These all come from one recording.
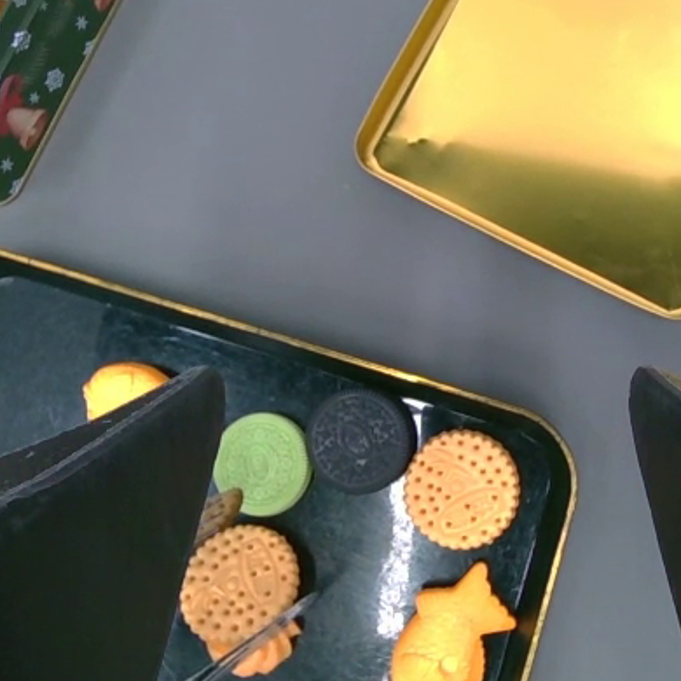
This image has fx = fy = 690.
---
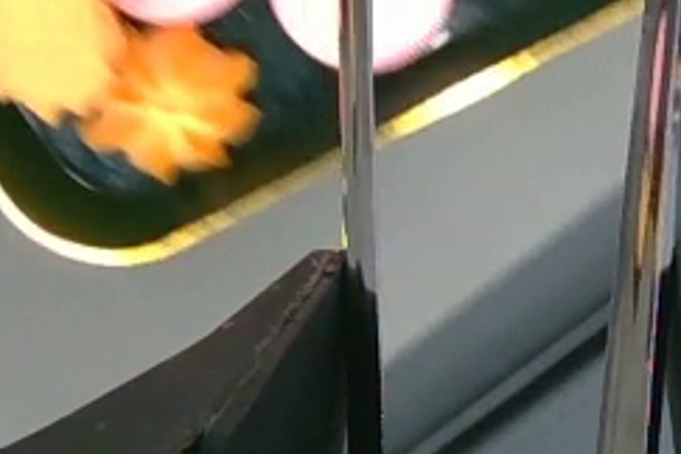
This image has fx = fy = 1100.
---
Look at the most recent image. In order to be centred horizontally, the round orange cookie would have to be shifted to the right.
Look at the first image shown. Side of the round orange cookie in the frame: right.
